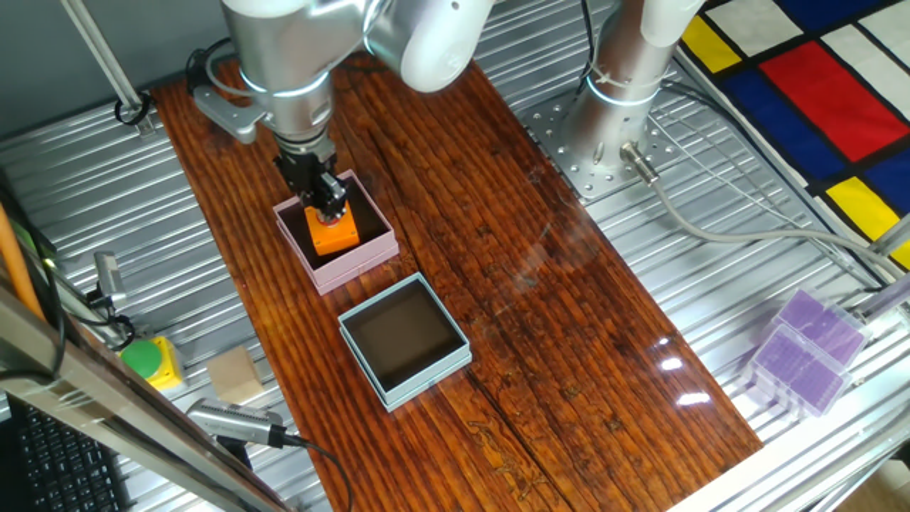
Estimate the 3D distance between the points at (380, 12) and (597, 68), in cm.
49.6
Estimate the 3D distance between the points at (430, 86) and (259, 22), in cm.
18.0
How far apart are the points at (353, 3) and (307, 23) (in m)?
0.051
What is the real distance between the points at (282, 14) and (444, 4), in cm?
15.7
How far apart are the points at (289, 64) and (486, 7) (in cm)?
21.3
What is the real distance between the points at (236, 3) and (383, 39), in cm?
14.5
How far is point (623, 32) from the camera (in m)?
0.971
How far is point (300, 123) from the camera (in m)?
0.768
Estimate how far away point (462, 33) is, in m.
0.669
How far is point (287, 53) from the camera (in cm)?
67.1
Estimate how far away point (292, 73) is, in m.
0.696
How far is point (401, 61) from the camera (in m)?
0.674
